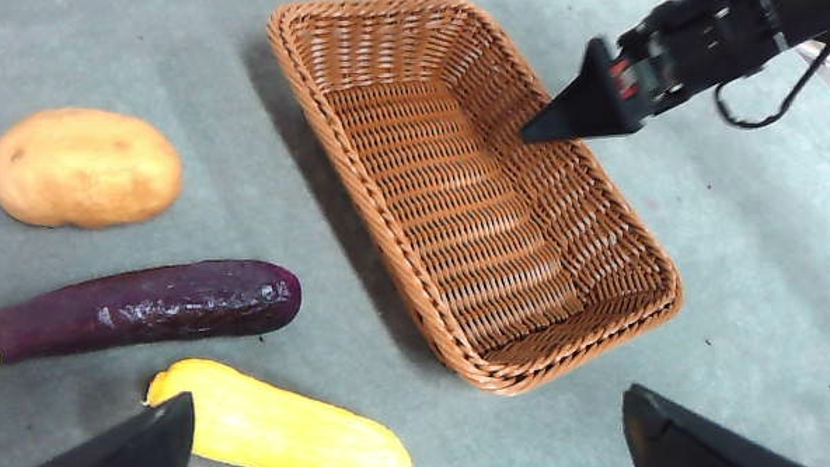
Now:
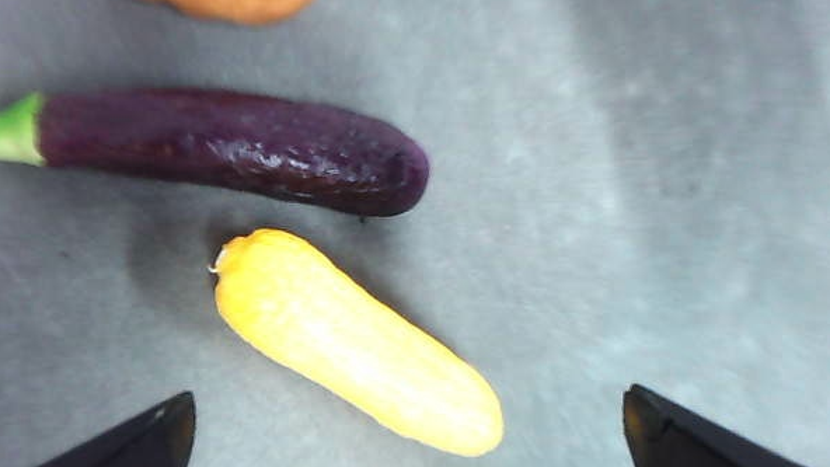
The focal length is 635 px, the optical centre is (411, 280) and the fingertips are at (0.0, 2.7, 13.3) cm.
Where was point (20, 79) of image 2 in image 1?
out of view
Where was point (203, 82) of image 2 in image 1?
[111, 271]
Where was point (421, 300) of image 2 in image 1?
[325, 387]
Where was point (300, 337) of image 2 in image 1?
[222, 430]
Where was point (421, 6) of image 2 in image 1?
[270, 174]
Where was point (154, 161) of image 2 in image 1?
[83, 335]
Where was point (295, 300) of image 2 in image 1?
[211, 403]
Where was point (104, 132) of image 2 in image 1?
[41, 325]
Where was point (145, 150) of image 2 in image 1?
[74, 329]
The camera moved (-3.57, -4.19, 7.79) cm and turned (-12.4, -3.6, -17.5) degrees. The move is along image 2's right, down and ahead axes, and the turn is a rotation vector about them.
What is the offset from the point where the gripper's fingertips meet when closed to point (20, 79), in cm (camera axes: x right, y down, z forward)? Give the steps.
Same point in image 1: out of view, so can't triangulate
Depth by eye: about 24.3 cm
Right of the camera = (x - centre x) * depth / focal length = (20 - 411) * 24.3 / 635 = -15.0 cm
Down from the camera = (y - centre y) * depth / focal length = (79 - 280) * 24.3 / 635 = -7.7 cm
Offset = (right, down, depth) - fingertips = (-15.0, -7.7, 24.3) - (0.0, 2.7, 13.3) = (-15.0, -10.4, 11.0) cm
Between the fingers? no
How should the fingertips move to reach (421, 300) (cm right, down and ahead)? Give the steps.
Same point in image 1: (325, 387)
Lens distortion: small
With the camera's turn undone = (325, 387) rotated by (12.4, 3.6, 17.5) degrees = (358, 226)
Disparity in y = 226 - 300 = -74 px
Pixels from centre = 226 - 280 = -54 px
Depth = (focal length * move down - pixels from centre * move ahead) / disparity = (635 * (-4.19) - (-54) * 7.79) / (-74) = (-2660.65 - (-420.66)) / (-74) = -2239.99 / (-74) = 30.3 cm
Right of the camera = (x - centre x) * depth / focal length = (421 - 411) * 30.3 / 635 = 0.5 cm
Down from the camera = (y - centre y) * depth / focal length = (300 - 280) * 30.3 / 635 = 1.0 cm
Offset = (right, down, depth) - fingertips = (0.5, 1.0, 30.3) - (0.0, 2.7, 13.3) = (0.5, -1.7, 17.0) cm
Between the fingers? no
